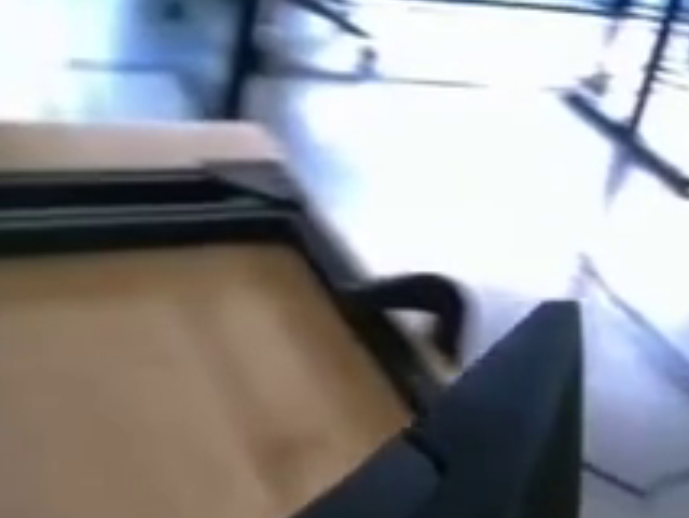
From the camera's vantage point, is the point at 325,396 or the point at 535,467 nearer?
the point at 535,467

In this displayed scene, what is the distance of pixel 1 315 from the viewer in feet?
2.083

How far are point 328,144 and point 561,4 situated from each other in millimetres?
2000

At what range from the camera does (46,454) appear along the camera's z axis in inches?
21.53

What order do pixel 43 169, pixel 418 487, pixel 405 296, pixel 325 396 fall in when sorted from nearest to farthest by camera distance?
pixel 418 487 → pixel 325 396 → pixel 405 296 → pixel 43 169

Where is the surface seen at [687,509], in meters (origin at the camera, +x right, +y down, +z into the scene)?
(0.652, 0.484, 1.960)

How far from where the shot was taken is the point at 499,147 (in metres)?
3.292

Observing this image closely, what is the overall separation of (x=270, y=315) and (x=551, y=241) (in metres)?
2.222

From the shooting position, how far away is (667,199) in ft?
10.506

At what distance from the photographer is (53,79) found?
3.036 metres

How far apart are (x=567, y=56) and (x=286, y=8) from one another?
1158 millimetres

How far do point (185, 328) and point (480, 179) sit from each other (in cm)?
248.8

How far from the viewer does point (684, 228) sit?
3063mm

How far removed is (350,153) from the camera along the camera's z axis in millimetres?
3024

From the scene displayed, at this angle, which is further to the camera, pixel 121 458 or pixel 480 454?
pixel 121 458

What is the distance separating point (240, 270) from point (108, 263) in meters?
0.080

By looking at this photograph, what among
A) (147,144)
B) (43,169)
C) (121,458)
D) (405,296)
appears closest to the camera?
(121,458)

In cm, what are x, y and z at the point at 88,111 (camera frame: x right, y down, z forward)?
(-64.5, -39.0, 290.7)

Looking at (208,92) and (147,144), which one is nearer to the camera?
(147,144)

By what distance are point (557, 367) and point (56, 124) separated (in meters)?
0.779

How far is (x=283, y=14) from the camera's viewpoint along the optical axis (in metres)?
3.799

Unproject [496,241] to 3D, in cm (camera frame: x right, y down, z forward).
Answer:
(40.2, -4.5, 275.3)

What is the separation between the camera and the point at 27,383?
58.8 cm
